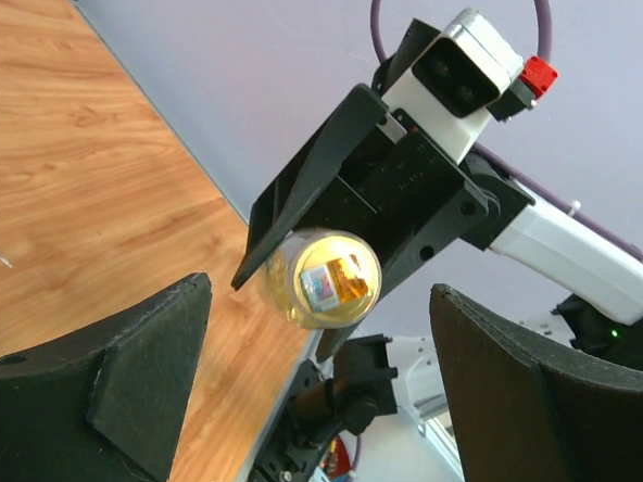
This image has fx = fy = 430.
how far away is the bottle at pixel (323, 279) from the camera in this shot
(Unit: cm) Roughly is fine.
17 cm

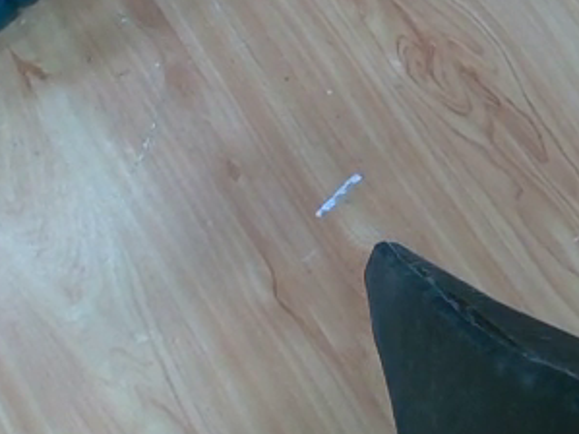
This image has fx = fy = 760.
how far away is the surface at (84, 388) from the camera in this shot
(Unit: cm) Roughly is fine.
32 cm

